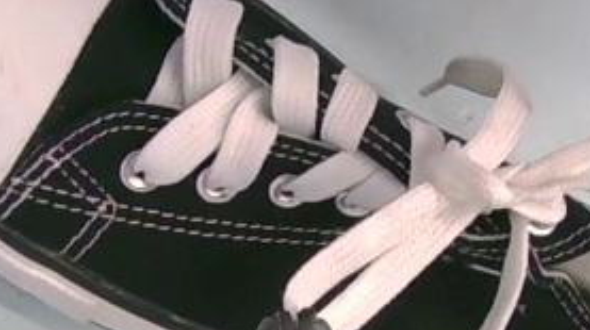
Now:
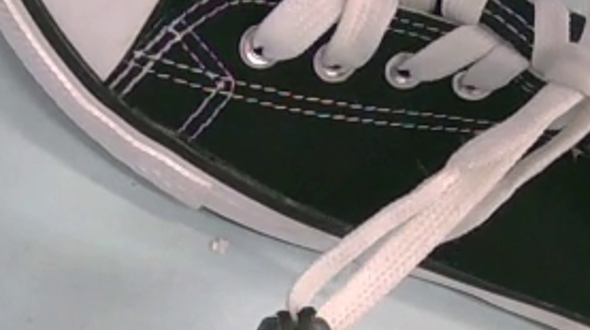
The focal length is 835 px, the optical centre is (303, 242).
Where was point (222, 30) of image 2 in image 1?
[102, 156]
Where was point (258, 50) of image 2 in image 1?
[139, 174]
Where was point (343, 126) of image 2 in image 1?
[229, 245]
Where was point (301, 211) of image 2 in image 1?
[189, 327]
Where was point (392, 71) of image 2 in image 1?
[276, 191]
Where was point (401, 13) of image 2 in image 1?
[281, 139]
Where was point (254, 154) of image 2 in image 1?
[139, 274]
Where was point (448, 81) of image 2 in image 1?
[331, 202]
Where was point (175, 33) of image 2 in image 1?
[53, 160]
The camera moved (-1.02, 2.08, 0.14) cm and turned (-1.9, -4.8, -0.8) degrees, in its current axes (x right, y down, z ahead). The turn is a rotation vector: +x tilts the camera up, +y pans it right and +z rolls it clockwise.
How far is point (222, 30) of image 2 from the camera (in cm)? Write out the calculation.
Match in image 1: (102, 156)
Lens distortion: small
With the camera's turn undone = (102, 156) rotated by (1.9, 4.8, 0.8) degrees = (175, 127)
Disparity in y = 127 − 30 = 97 px
Pixels from centre = 127 − 242 = -115 px
Depth = (focal length × move down − pixels from centre × move ahead) ÷ disparity = (835 × 2.08 − (-115) × 0.14) ÷ 97 = (1736.8 − (-16.1)) ÷ 97 = 1752.9 ÷ 97 = 18.1 cm
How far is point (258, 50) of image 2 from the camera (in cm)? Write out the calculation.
Match in image 1: (139, 174)
Lens distortion: small
With the camera's turn undone = (139, 174) rotated by (1.9, 4.8, 0.8) degrees = (211, 145)
Disparity in y = 145 − 50 = 95 px
Pixels from centre = 145 − 242 = -97 px
Depth = (focal length × move down − pixels from centre × move ahead) ÷ disparity = (835 × 2.08 − (-97) × 0.14) ÷ 95 = (1736.8 − (-13.58)) ÷ 95 = 1750.38 ÷ 95 = 18.4 cm
